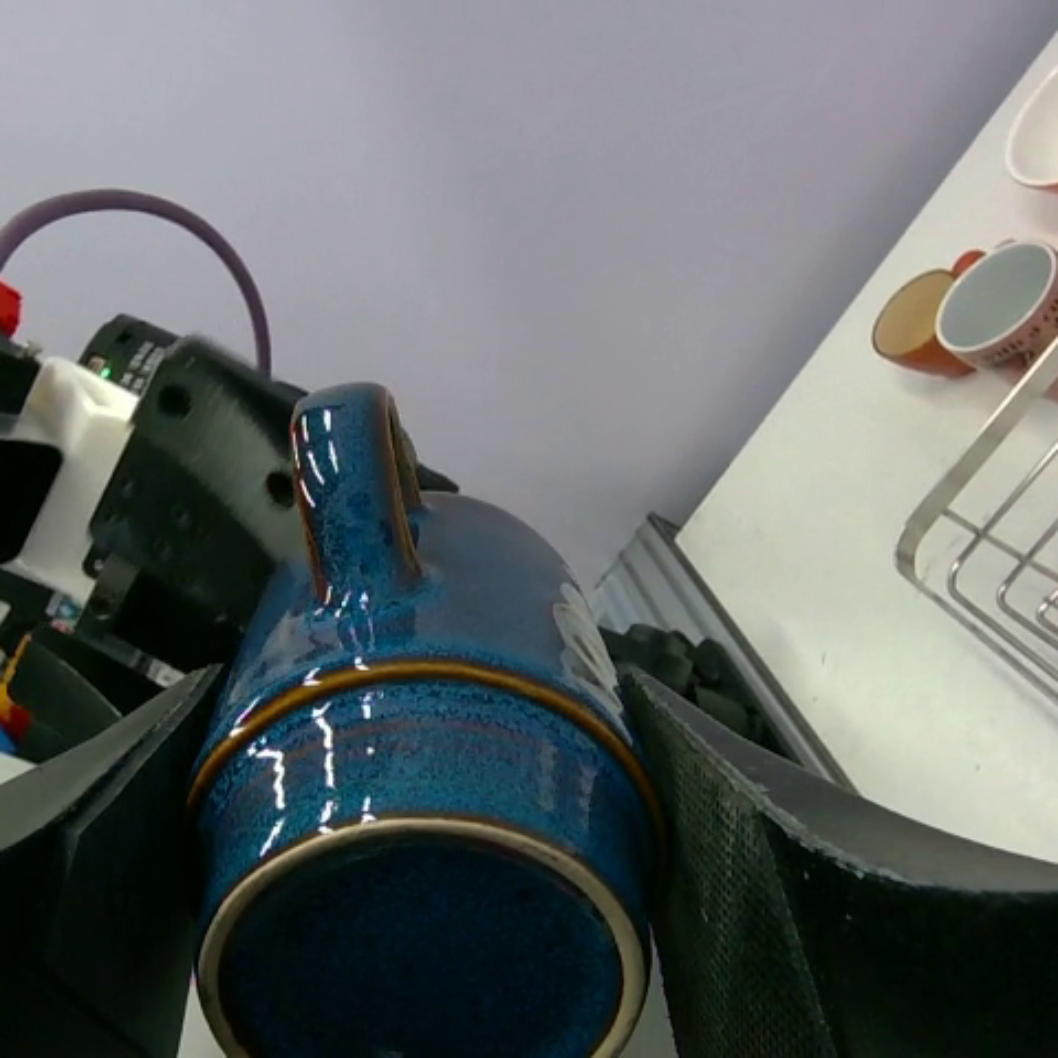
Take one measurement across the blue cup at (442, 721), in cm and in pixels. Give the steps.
Real size: about 5.1 cm
Endpoints: (214, 721), (622, 721)
Size in pixels = 622 - 214 = 408 px
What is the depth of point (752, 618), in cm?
67.0
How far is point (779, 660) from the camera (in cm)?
62.6
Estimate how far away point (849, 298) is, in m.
0.774
